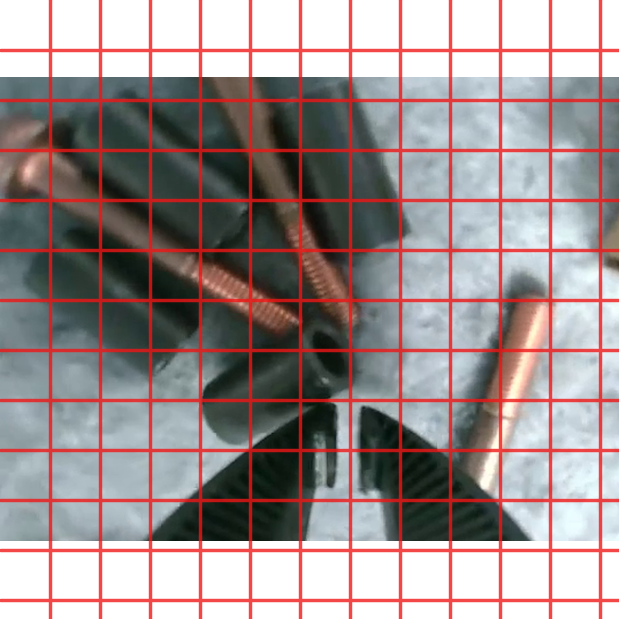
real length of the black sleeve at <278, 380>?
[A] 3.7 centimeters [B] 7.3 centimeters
[A] 3.7 centimeters

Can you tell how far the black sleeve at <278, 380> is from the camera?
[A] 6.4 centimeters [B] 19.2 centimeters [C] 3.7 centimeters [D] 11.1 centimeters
[D] 11.1 centimeters

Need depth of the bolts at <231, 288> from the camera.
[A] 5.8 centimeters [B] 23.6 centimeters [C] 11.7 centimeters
[C] 11.7 centimeters

